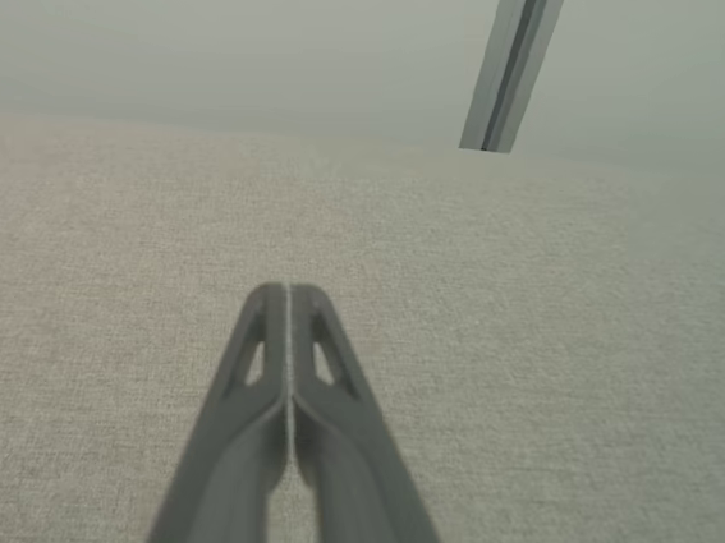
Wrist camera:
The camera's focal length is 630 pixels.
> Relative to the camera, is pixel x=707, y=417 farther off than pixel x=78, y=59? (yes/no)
no
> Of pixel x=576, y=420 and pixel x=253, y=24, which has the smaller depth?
pixel x=576, y=420
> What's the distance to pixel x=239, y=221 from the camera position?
31.3 cm
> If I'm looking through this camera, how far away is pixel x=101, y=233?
28.8 cm
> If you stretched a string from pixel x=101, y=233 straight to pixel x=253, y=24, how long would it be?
44.7 cm
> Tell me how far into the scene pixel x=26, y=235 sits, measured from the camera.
27.8 cm
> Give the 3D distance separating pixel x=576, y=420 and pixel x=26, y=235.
24.8 cm
